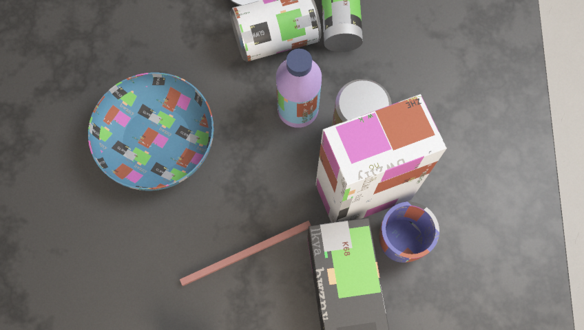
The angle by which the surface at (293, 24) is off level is 37 degrees.
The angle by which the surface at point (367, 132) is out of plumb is 90 degrees.
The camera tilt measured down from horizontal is 72 degrees.
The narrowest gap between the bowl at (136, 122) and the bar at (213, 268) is 4.4 inches.
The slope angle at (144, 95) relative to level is 33 degrees.
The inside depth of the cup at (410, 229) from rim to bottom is 2.3 inches.
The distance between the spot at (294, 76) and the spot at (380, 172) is 7.2 inches.
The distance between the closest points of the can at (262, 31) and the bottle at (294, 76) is 1.8 inches.
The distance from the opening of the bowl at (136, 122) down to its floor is 1.5 inches.
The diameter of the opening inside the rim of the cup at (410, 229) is 2.3 inches.
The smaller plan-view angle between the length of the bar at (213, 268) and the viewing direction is 65 degrees.
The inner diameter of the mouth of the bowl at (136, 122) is 6.2 inches.
